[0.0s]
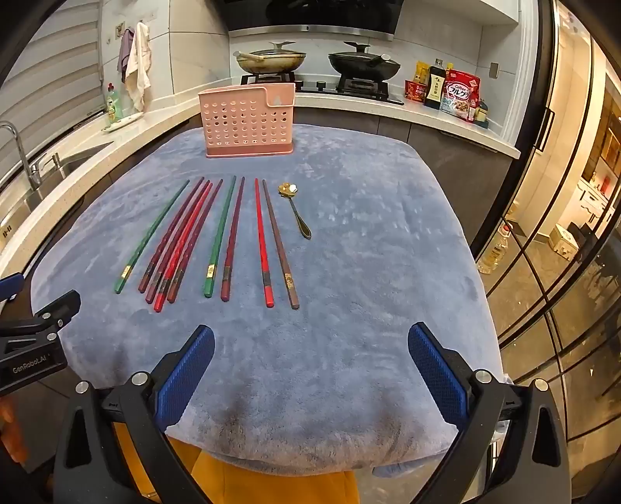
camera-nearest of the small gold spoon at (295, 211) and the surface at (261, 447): surface at (261, 447)
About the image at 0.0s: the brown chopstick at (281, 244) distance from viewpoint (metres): 0.277
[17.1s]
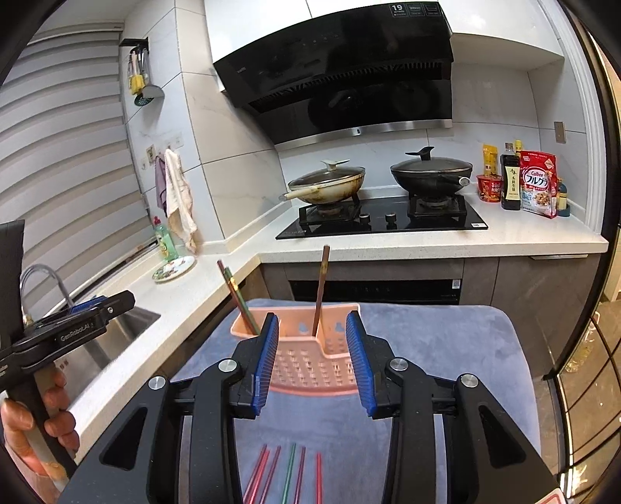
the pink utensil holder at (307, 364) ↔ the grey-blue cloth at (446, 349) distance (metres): 0.262
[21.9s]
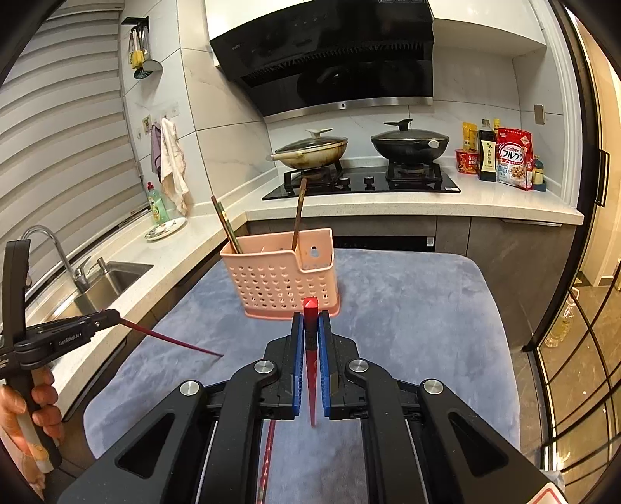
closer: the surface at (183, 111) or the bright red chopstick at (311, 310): bright red chopstick at (311, 310)
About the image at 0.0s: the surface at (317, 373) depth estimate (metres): 0.184
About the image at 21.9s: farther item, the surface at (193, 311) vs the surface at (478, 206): surface at (478, 206)
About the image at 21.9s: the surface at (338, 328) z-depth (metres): 0.402
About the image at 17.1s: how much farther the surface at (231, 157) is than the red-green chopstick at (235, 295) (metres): 0.534
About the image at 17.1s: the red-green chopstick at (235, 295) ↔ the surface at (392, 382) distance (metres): 0.332
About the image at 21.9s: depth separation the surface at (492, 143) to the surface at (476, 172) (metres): 0.179
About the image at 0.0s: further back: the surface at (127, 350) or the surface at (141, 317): surface at (141, 317)
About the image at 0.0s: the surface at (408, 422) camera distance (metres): 0.153
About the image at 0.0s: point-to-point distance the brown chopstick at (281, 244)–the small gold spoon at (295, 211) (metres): 0.069
